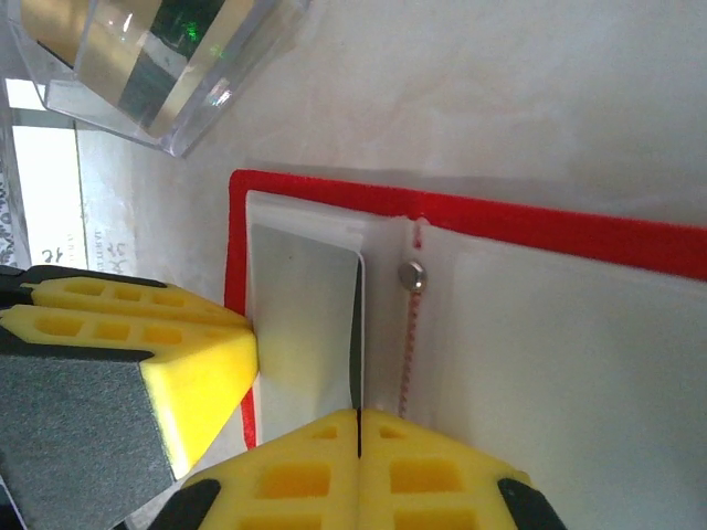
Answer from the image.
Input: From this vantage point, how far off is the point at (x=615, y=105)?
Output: 6.0 cm
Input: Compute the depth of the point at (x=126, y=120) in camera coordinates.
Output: 16.5 cm
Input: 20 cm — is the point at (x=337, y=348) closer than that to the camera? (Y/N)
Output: Y
